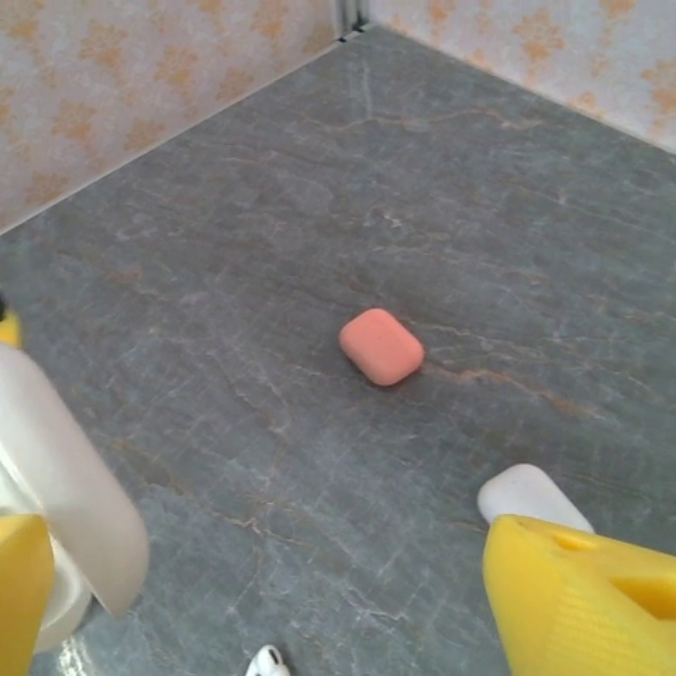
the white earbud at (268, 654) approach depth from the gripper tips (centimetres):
12
